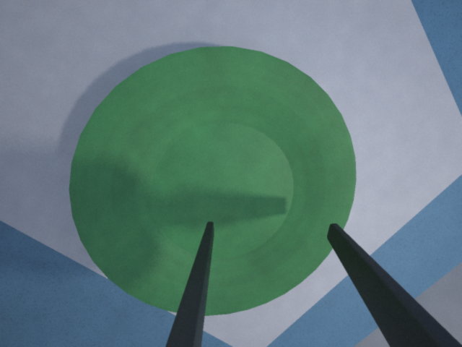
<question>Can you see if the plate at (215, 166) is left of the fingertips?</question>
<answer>Yes.</answer>
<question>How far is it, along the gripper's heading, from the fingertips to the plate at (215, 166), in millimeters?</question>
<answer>28 mm.</answer>
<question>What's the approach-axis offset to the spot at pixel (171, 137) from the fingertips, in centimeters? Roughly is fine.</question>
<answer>2 cm.</answer>
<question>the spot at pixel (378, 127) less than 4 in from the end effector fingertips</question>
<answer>No.</answer>
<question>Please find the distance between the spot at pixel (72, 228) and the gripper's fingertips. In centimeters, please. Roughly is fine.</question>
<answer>17 cm.</answer>
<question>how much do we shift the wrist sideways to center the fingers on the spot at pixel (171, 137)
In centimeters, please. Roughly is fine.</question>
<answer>Left: 8 cm.</answer>
